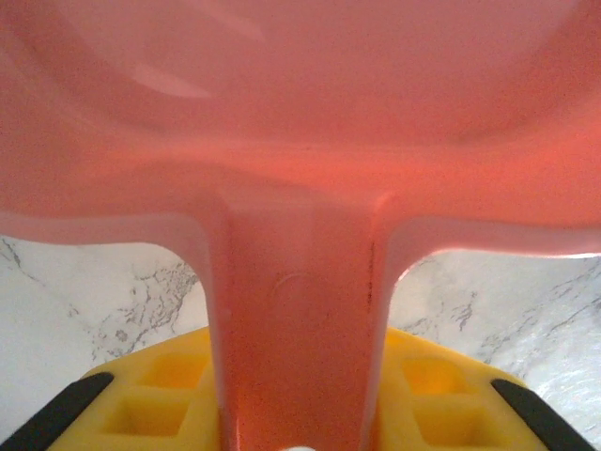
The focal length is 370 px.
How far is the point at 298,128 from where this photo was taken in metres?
0.086

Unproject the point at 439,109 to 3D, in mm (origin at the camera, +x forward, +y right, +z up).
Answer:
(85, 32, 26)

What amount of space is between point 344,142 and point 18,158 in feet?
0.231

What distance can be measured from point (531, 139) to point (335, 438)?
7.9cm

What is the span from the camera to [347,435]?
0.073 meters

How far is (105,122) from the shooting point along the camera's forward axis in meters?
0.085

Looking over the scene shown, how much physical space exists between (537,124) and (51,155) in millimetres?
109

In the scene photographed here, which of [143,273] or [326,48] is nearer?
[326,48]

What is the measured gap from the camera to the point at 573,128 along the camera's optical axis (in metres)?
0.082

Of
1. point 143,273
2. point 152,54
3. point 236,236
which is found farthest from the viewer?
point 143,273

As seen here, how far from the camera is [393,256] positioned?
0.060 m

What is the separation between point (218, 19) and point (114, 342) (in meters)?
0.108

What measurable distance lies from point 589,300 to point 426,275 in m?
0.053

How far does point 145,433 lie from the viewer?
65mm

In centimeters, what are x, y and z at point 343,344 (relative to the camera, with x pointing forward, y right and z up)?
(6.6, 0.8, -2.2)

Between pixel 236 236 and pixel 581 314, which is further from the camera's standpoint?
pixel 581 314

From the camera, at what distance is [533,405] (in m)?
0.061

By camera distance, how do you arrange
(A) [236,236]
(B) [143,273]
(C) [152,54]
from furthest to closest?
(B) [143,273] → (C) [152,54] → (A) [236,236]

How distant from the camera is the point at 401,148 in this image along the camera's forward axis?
0.286 ft

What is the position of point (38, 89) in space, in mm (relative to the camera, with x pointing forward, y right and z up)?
(80, -58, 30)

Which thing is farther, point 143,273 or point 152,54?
point 143,273

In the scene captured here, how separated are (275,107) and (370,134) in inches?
0.91

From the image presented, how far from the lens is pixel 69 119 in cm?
8.3
